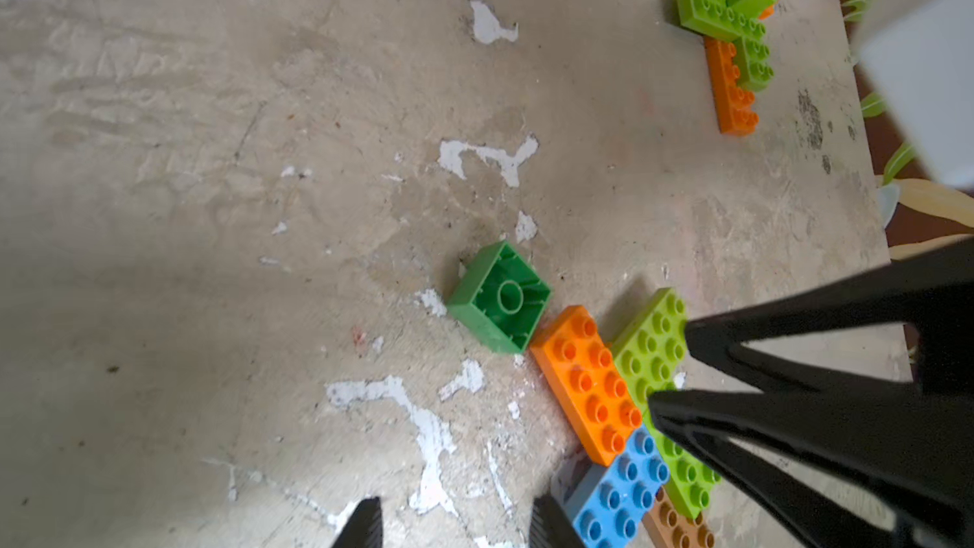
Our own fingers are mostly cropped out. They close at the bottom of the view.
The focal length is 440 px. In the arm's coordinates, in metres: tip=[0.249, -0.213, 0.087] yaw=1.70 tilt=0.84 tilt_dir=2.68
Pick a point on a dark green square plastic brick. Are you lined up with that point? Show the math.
Dark green square plastic brick: pixel (501, 297)
Spot straight below the gripper: (351, 462)
Error right in the image ≈ 0.057 m
Error up in the image ≈ 0.059 m
Image right, in the arm's axes = (cos(yaw), sin(yaw)) = (cos(1.70), sin(1.70)) = (-0.129, 0.992)
Image up, in the arm's axes = (-sin(yaw), cos(yaw)) = (-0.992, -0.129)
Move = error right * image right + error up * image up = 0.057 * (-0.129, 0.992) + 0.059 * (-0.992, -0.129) = (-0.066, 0.049) m
Goal = tip + move = (0.249, -0.213) + (-0.066, 0.049) = (0.183, -0.164) m
Length of the move = sqrt((-0.066)^2 + 0.049^2) = 0.082 m
Lined up (within 0.02 m)? 0.082 >= 0.02, so no
